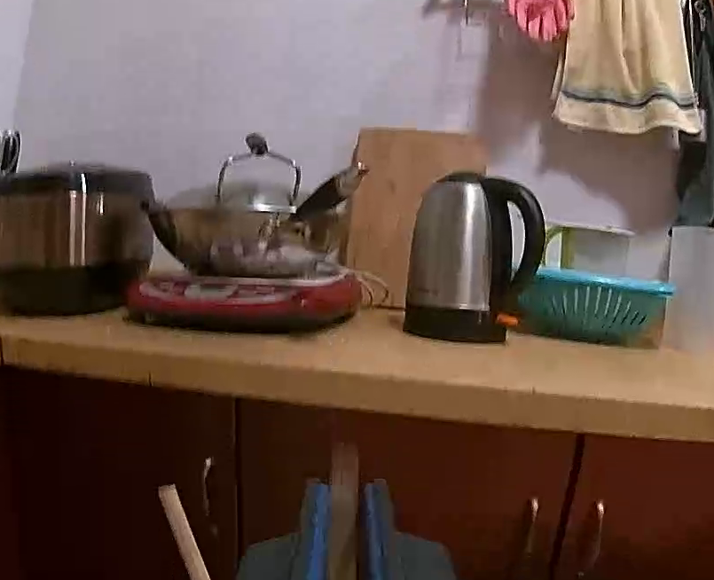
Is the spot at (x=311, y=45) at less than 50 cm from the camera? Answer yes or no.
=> No
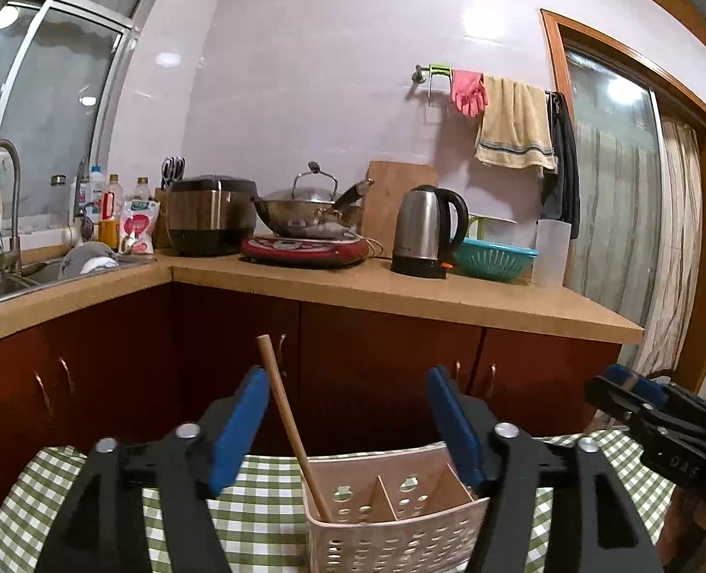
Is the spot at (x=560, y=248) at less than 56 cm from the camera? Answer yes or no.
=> No
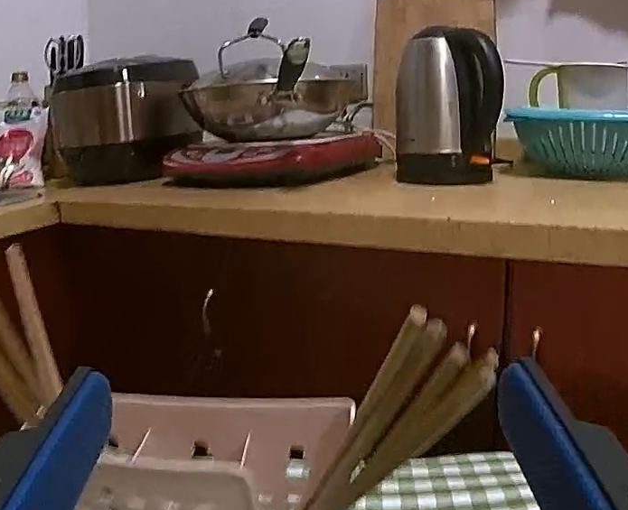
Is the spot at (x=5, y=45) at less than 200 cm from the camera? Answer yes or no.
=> Yes
